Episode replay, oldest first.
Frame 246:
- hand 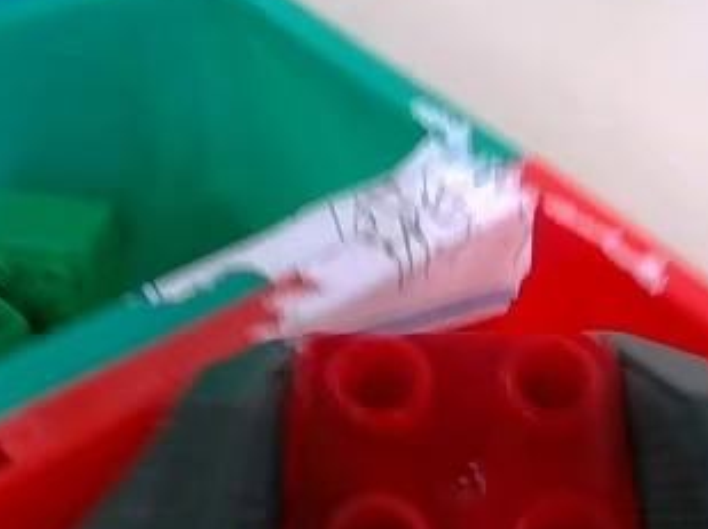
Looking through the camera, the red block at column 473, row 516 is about 3.1 inches away.
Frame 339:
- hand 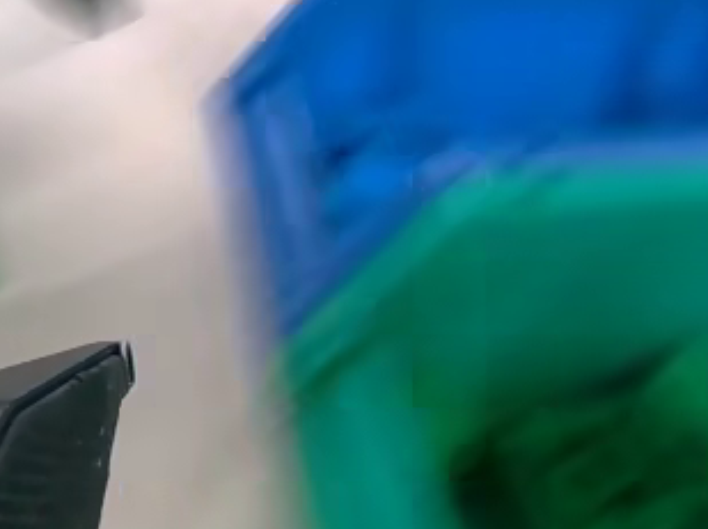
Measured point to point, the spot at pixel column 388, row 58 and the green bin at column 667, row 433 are 5.9 inches apart.
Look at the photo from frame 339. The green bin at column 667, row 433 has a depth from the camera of 8.2 inches.
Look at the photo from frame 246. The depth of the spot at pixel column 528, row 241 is 7.2 inches.
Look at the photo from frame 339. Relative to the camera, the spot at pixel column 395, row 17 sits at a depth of 11.3 inches.
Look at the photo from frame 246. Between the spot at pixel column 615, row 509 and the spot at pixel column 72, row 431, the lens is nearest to the spot at pixel column 615, row 509.
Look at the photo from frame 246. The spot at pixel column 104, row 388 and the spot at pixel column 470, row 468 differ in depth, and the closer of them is the spot at pixel column 470, row 468.
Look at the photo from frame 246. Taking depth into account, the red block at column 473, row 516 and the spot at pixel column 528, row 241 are 4.3 inches apart.
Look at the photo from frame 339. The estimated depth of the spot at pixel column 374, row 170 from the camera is 10.7 inches.
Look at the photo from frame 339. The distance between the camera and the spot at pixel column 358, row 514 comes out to 7.1 inches.
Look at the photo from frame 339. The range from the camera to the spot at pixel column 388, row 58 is 11.6 inches.
